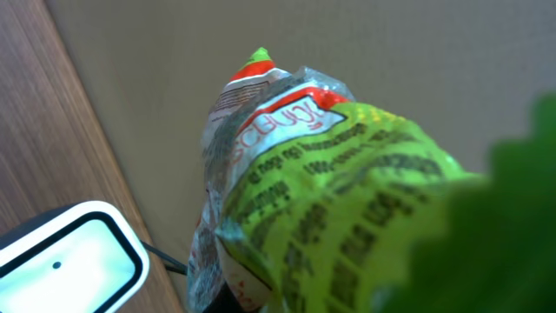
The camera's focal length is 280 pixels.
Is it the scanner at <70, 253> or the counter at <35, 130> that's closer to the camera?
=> scanner
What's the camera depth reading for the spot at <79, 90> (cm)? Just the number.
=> 31.0
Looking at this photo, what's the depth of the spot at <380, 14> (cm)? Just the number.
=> 19.4
